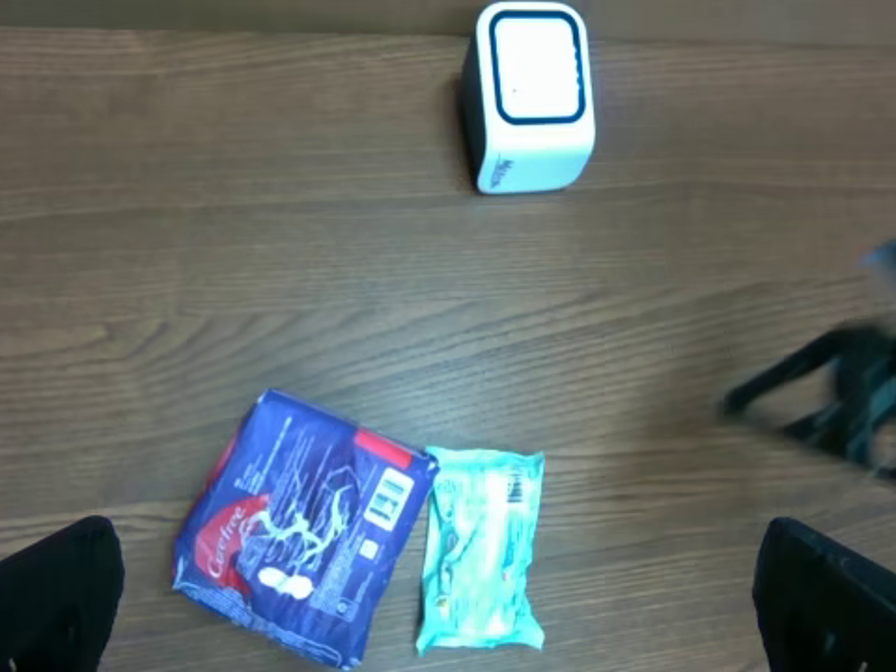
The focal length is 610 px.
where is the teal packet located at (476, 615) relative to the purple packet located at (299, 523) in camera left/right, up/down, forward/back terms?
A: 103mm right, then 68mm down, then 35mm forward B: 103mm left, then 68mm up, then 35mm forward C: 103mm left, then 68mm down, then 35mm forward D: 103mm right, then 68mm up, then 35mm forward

A

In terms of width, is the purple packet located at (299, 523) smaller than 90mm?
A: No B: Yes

A

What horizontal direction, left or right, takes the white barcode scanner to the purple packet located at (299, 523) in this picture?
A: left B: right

A

